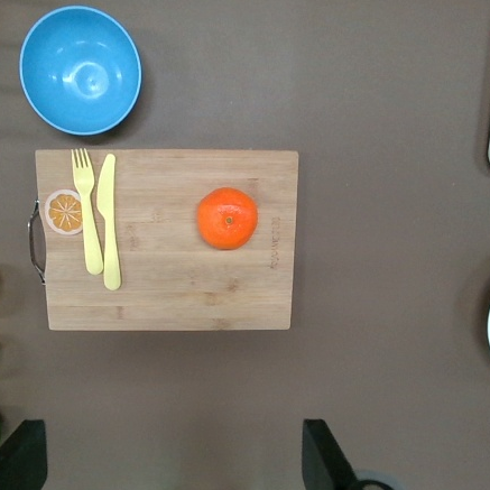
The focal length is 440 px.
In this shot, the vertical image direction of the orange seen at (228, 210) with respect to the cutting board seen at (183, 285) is up.
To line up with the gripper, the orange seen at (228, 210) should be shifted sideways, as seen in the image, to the left.
